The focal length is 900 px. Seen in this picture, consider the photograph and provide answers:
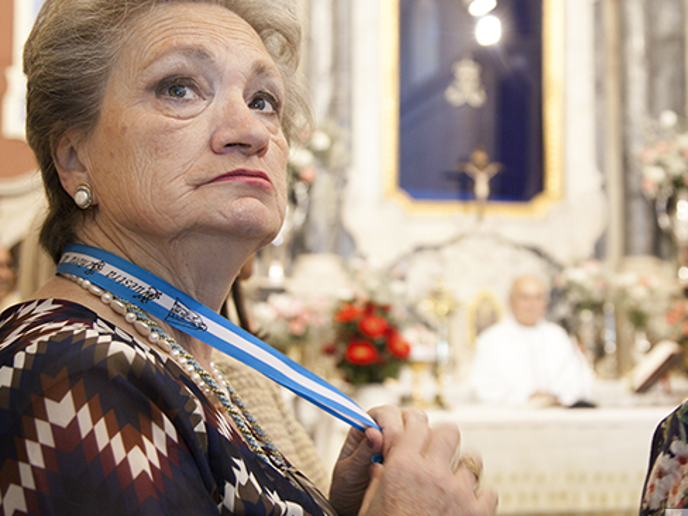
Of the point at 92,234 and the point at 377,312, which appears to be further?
the point at 377,312

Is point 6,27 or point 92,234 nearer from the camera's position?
point 92,234

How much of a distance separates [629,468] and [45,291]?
150 inches

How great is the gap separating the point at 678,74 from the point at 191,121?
633 centimetres

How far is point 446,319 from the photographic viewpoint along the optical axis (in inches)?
234

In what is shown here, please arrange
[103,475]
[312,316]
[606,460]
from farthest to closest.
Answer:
[312,316] → [606,460] → [103,475]

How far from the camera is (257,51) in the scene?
150 centimetres

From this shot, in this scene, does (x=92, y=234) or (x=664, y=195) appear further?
(x=664, y=195)

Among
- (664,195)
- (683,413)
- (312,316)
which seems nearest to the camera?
(683,413)

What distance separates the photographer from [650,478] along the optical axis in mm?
1229

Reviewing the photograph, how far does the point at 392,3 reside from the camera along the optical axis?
6819 mm

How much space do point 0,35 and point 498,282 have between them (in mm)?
3883

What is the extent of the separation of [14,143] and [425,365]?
126 inches

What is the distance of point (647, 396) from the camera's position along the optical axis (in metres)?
4.99

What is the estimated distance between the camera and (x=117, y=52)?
143cm

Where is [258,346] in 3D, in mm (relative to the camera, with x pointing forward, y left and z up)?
(1408, 130, -135)

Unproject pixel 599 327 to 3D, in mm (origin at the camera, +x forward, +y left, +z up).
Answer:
(6532, -1873, -512)

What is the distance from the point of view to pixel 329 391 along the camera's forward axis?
1437 millimetres

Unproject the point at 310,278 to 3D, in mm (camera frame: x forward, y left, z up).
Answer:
(6545, 236, -146)

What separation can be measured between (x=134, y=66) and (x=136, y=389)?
573mm

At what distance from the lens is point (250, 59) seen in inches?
58.4

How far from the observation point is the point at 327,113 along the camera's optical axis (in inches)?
264

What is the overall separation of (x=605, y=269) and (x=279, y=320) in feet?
8.54
